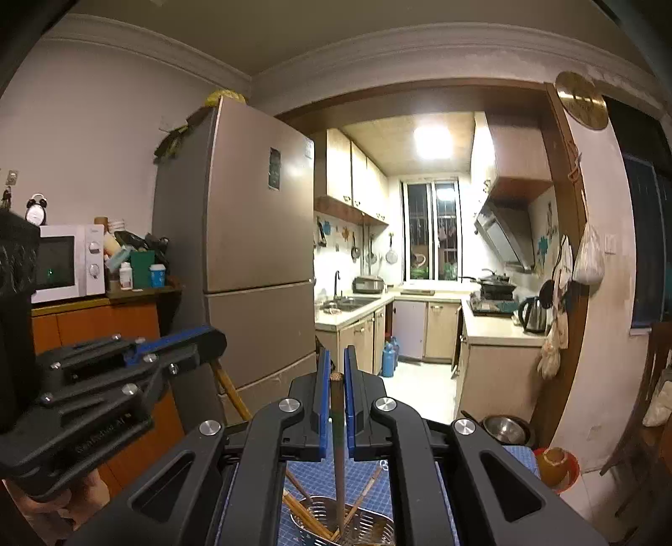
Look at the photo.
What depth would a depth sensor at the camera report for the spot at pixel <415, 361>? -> 290 cm.
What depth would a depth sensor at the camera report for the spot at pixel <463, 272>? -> 302 cm.
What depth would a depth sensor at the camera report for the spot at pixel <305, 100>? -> 127 cm.
